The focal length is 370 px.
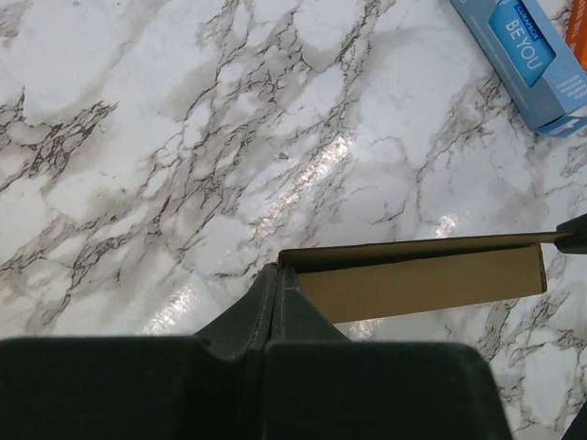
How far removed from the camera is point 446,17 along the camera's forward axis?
0.308m

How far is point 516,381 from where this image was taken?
252mm

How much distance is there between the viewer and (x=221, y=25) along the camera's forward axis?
274mm

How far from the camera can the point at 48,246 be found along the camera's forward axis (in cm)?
22.5

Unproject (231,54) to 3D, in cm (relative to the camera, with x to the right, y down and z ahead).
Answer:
(-4.5, -12.0, 27.0)

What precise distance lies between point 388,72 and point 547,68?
0.382ft

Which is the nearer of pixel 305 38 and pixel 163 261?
pixel 163 261

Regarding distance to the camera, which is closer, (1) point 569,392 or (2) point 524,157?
(1) point 569,392

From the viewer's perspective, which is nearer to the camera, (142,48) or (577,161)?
(142,48)

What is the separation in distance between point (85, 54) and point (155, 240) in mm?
139

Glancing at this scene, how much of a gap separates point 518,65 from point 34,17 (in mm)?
353

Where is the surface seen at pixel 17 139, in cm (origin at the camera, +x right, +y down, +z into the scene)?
(-17.6, -5.1, 23.5)

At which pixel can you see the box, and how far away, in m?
(419, 279), 0.164 m

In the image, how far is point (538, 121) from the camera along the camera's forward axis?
0.288 meters

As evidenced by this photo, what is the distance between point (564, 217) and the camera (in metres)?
0.286

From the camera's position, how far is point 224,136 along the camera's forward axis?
0.842 ft

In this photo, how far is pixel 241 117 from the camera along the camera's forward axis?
0.858 ft

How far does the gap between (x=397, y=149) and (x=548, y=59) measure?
13.8cm
